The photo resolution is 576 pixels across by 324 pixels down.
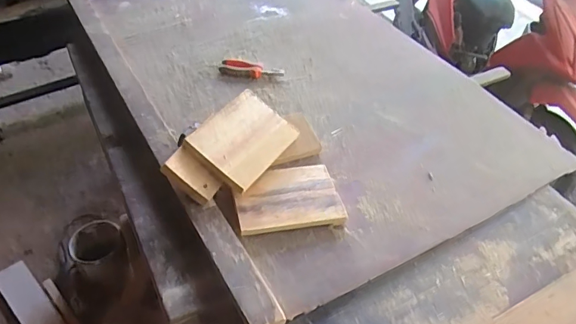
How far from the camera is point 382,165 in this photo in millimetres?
973

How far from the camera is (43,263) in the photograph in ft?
5.926

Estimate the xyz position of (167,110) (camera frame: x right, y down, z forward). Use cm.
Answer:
(-28.8, -12.3, 108.0)

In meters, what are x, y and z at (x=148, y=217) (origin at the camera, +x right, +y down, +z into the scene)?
(-0.259, 0.104, 0.842)

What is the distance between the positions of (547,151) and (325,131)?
1.635 ft

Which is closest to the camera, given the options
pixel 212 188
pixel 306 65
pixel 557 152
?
pixel 212 188

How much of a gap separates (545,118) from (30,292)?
7.646ft

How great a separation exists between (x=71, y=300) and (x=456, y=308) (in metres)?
1.425

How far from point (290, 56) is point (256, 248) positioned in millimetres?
665

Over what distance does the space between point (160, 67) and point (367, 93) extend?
0.552 metres

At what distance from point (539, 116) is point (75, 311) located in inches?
84.64

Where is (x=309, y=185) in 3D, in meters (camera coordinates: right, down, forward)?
(0.041, 0.045, 0.859)

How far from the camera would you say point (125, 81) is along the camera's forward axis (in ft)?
3.560

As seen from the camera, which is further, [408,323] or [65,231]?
[65,231]

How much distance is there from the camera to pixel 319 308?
708mm

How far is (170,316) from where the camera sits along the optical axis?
70.8cm

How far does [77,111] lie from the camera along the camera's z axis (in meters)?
2.486

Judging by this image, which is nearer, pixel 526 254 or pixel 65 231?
pixel 526 254

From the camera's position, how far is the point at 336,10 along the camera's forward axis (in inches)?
55.79

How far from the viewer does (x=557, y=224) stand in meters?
0.893

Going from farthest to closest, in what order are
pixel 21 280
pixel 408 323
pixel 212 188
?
pixel 21 280
pixel 212 188
pixel 408 323

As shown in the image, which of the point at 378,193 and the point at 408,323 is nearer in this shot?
the point at 408,323

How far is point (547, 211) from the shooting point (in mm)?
916
